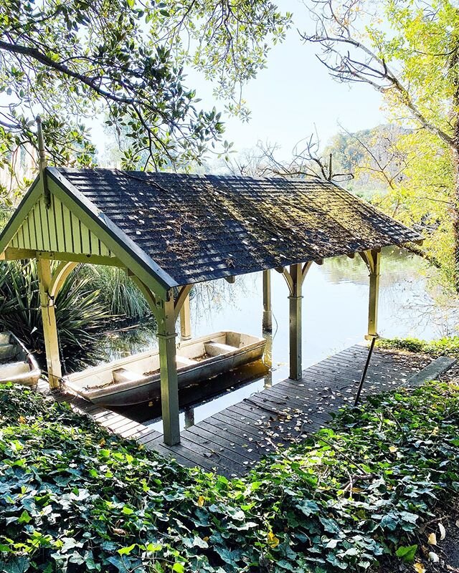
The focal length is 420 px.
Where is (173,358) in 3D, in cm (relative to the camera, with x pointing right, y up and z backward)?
(-65, -84, -483)

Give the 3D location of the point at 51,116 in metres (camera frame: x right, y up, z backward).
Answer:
(-2.73, 2.61, -6.38)

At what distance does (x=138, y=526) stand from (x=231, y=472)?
7.79 feet

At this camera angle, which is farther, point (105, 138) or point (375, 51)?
point (105, 138)

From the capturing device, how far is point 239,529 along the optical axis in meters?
2.55

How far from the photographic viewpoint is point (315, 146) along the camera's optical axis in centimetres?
1478

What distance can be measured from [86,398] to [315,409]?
11.1 feet

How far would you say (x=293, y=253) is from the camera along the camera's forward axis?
238 inches

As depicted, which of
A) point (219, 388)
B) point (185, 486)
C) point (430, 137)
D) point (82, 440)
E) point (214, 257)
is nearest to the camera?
point (185, 486)

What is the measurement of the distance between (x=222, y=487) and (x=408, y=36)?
11.4 meters

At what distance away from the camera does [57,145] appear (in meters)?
6.51

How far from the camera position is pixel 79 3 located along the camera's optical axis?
5.00 meters

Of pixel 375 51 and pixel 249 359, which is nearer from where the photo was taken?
pixel 249 359

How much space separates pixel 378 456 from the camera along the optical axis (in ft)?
12.0

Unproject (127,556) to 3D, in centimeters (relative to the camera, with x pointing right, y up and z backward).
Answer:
(-50, -134, -205)

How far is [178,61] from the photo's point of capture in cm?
742

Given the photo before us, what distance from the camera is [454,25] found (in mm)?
9547

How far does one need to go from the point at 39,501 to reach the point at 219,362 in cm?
618

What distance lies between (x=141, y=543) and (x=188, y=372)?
18.4 ft

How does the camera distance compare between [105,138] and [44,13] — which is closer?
[44,13]

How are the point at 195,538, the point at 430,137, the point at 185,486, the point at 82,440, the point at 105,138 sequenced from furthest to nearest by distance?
the point at 105,138 > the point at 430,137 > the point at 82,440 > the point at 185,486 > the point at 195,538

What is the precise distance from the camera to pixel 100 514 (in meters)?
2.27

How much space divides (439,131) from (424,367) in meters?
6.61
